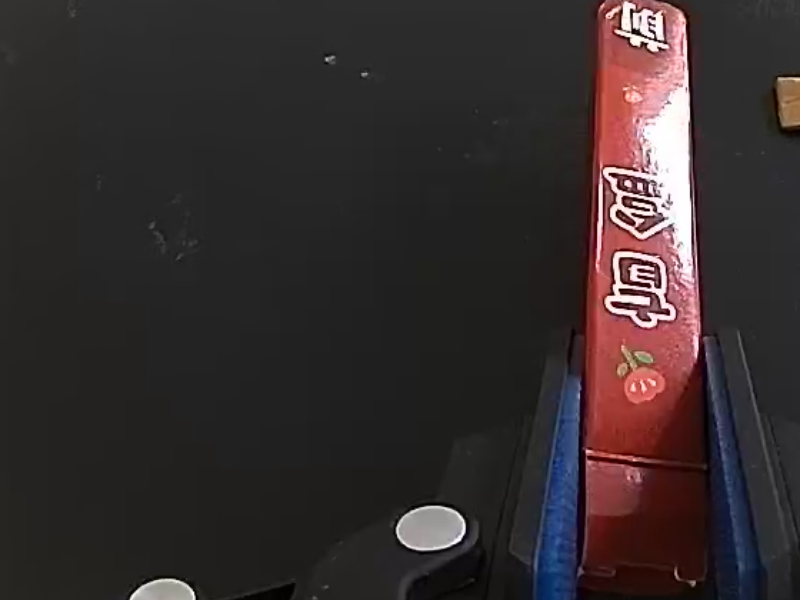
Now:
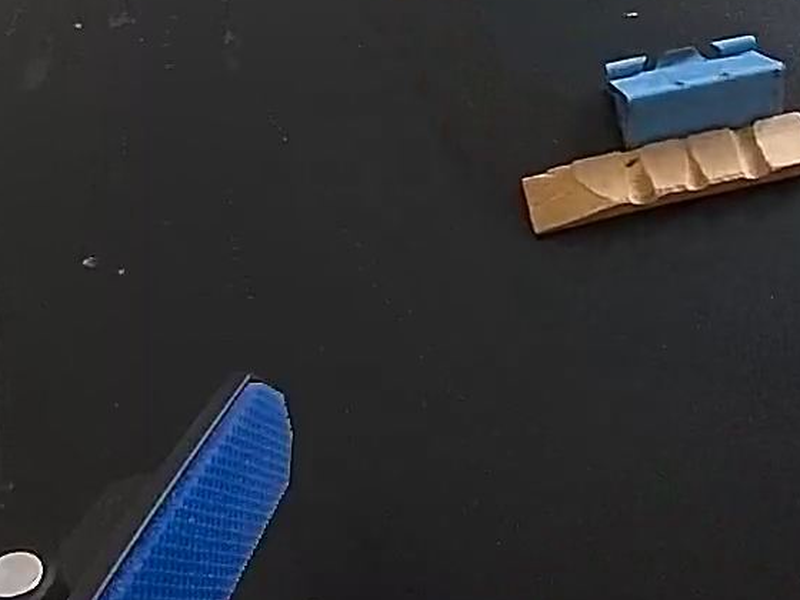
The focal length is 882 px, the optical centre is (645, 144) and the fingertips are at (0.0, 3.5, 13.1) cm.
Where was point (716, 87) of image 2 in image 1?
out of view
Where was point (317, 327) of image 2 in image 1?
[560, 163]
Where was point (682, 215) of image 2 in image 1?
out of view
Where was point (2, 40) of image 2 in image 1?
out of view
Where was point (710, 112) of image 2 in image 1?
out of view
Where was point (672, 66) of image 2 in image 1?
out of view
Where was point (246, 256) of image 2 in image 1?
[498, 87]
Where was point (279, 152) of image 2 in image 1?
[546, 7]
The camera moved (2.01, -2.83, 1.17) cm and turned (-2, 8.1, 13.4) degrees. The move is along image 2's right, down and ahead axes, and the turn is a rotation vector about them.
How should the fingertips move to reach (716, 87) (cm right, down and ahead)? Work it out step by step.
Match in image 1: out of view, so can't triangulate
Depth ≈ 16.3 cm
Right of the camera = (x - centre x) * depth / focal length = (716 - 645) * 16.3 / 882 = 1.3 cm
Down from the camera = (y - centre y) * depth / focal length = (87 - 144) * 16.3 / 882 = -1.1 cm
From the fingertips = (right, down, depth) - fingertips = (1.3, -1.1, 16.3) - (0.0, 3.5, 13.1) = (1.3, -4.6, 3.2) cm
Between the fingers? no
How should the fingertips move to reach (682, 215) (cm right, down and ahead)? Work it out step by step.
Match in image 1: out of view, so can't triangulate
Depth ≈ 16.3 cm
Right of the camera = (x - centre x) * depth / focal length = (682 - 645) * 16.3 / 882 = 0.7 cm
Down from the camera = (y - centre y) * depth / focal length = (215 - 144) * 16.3 / 882 = 1.3 cm
From the fingertips = (right, down, depth) - fingertips = (0.7, 1.3, 16.3) - (0.0, 3.5, 13.1) = (0.7, -2.2, 3.2) cm
Between the fingers? no
